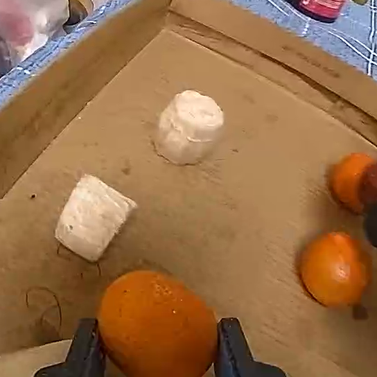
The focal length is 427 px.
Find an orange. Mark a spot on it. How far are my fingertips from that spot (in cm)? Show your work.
Where the fingertips would meet: pixel (159, 329), depth: about 13.1 cm
Orange: pixel (157, 327), depth: about 10.6 cm
Ahead = object depth - fingertip depth = 10.6 - 13.1 = -2.5 cm
Right of the fingertips: about 0.0 cm
Down from the fingertips: about -0.7 cm
Straight-line distance = sqrt(ahead^2 + right^2 + down^2) = sqrt((-2.5)^2 + 0.0^2 + (-0.7)^2) = 2.6 cm
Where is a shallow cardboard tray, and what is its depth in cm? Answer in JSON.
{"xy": [271, 43], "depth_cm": 24.9}
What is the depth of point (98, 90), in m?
0.216
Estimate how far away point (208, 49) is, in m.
0.268
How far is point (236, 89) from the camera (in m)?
0.250
